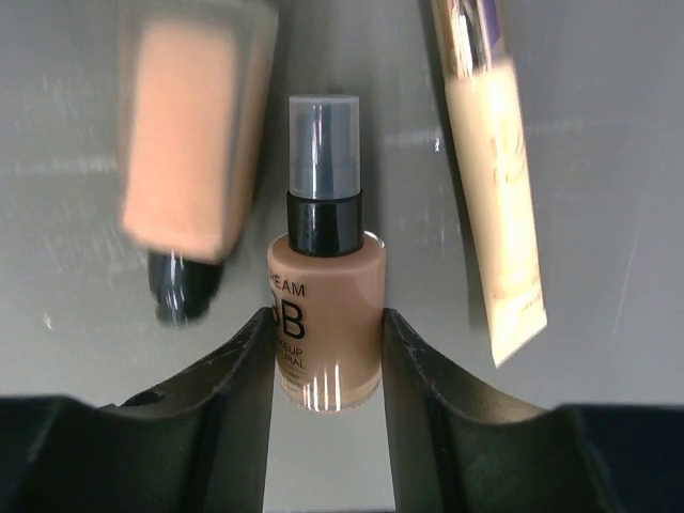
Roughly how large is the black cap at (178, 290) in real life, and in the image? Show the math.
True size ~ 2.0 cm
Opposite edges: (148, 283), (212, 298)
Size in the image = sqrt((212 - 148)**2 + (298 - 283)**2) = 66 px
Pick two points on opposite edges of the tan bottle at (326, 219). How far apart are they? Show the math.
True size ~ 9.4 cm
Opposite edges: (326, 96), (326, 412)
Size in the image = 412 - 96 = 316 px
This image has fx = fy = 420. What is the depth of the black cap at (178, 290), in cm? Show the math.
Distance = focal length * true size / size in the image = 420 * 2.0 / 66 = 12.7 cm
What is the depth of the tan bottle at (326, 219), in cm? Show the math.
Distance = focal length * true size / size in the image = 420 * 9.4 / 316 = 12.5 cm
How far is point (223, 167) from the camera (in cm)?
11.2
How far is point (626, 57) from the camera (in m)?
0.123
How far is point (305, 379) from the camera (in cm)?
13.1
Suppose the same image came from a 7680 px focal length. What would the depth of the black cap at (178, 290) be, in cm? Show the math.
Distance = focal length * true size / size in the image = 7680 * 2.0 / 66 = 232.7 cm
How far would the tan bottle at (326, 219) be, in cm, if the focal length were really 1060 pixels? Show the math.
Distance = focal length * true size / size in the image = 1060 * 9.4 / 316 = 31.5 cm
